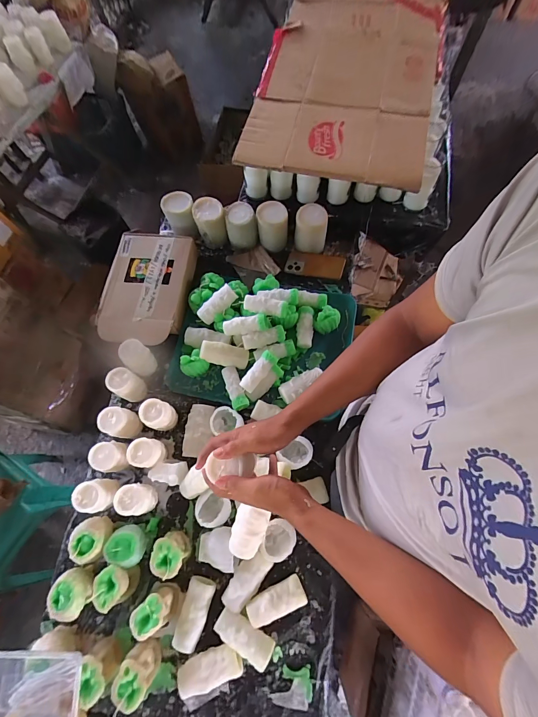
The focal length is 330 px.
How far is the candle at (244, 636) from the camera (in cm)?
61.7
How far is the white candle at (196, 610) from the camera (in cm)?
63.4
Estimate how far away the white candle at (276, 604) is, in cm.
63.6
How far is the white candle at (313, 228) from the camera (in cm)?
88.2
